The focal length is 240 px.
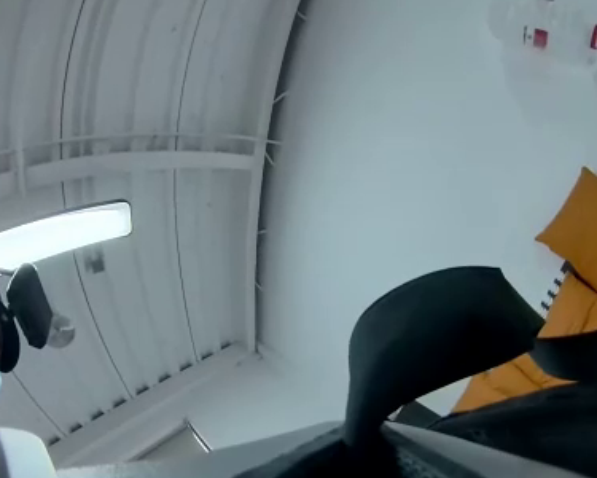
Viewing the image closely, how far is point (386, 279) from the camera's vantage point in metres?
0.537

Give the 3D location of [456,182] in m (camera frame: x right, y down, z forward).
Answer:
(0.291, -0.124, 0.406)

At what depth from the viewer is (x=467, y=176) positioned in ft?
1.282

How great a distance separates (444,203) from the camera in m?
0.426

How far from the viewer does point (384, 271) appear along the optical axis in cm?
53.8

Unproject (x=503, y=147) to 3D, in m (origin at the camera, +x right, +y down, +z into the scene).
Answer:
(0.349, -0.191, 0.338)

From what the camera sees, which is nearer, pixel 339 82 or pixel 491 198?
pixel 491 198

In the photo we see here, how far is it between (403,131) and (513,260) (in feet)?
1.119

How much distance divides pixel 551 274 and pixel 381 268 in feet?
1.216

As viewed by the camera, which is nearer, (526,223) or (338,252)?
(526,223)

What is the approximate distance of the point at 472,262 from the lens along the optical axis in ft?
1.318

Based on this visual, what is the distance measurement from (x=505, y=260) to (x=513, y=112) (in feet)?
0.926

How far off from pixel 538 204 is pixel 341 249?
1.467ft

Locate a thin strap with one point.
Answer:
(413, 329)

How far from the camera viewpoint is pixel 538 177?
0.300m

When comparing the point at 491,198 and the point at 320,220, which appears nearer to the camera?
the point at 491,198

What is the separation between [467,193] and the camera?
0.394m

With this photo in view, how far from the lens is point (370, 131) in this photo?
1.670 ft
